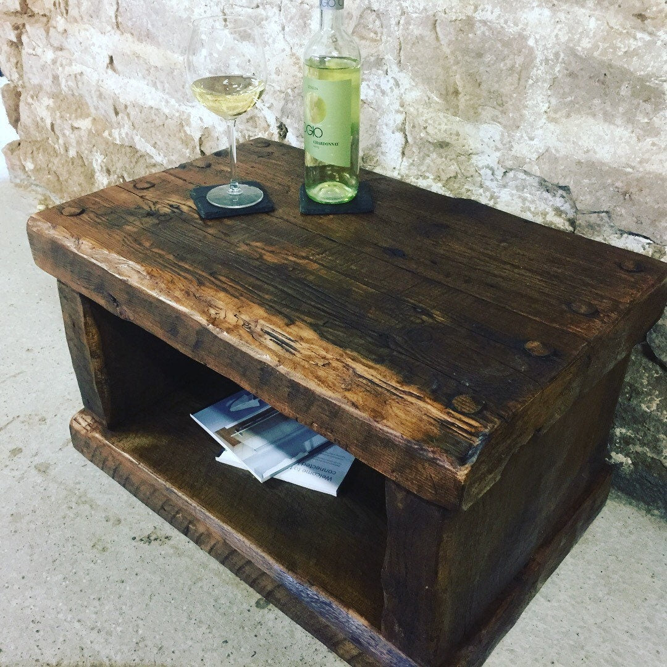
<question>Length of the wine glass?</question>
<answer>0.22 m</answer>
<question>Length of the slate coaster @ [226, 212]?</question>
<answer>0.09 m</answer>
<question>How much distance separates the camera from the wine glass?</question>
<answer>1.24 m</answer>
